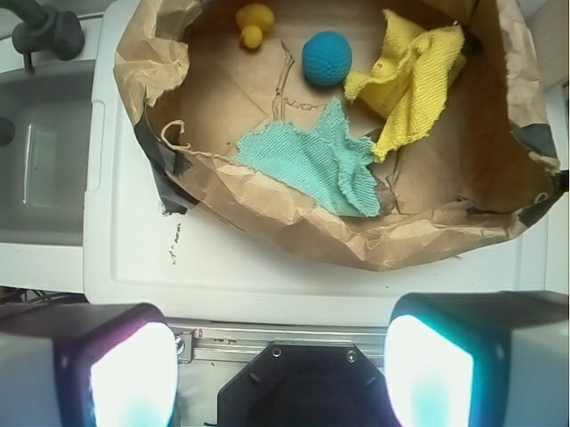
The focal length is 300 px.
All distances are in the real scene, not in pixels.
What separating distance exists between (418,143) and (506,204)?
0.086 metres

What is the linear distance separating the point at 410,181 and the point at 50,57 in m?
0.358

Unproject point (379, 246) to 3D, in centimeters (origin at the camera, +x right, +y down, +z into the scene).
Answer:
(4.7, 1.2, 12.5)

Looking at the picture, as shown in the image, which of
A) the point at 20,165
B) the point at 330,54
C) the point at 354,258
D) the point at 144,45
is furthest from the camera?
the point at 20,165

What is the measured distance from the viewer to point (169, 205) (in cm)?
24.0

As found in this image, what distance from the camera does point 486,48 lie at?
184 millimetres

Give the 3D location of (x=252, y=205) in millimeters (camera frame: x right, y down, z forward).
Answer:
(-8, -5, 131)

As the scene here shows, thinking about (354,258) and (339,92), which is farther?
(339,92)

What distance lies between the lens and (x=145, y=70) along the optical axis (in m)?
0.144

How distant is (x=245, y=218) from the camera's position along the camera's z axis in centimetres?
14.1

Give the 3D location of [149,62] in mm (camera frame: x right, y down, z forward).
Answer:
(-66, -84, 154)

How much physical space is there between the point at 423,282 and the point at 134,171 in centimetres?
26.1

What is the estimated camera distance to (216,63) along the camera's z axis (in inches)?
9.69

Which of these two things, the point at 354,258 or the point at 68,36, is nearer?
the point at 354,258

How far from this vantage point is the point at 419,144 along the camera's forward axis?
0.787 feet

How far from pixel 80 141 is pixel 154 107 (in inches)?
9.79

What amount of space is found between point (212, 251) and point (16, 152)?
0.909 ft

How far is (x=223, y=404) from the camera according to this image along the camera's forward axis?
23.0cm

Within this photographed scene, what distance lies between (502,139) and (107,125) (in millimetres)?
318

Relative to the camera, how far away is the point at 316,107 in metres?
0.243

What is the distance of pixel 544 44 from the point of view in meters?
0.221

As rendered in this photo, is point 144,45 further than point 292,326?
No

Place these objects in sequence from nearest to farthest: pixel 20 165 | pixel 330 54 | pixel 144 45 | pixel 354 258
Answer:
pixel 354 258
pixel 144 45
pixel 330 54
pixel 20 165
